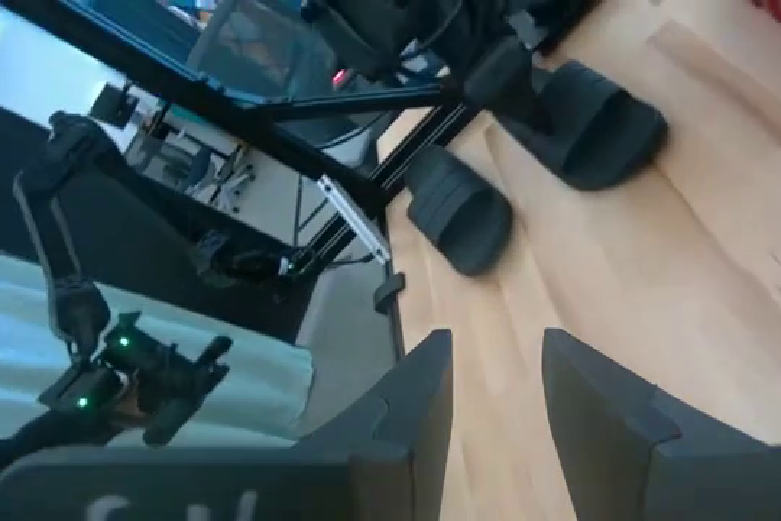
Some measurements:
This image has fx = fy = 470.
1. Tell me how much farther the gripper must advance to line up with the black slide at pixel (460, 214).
Roughly 15 in.
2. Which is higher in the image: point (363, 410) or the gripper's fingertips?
The gripper's fingertips.
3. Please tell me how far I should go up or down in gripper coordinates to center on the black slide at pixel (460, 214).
Down: 3 in.
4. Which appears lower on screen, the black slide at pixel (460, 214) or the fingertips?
The fingertips.
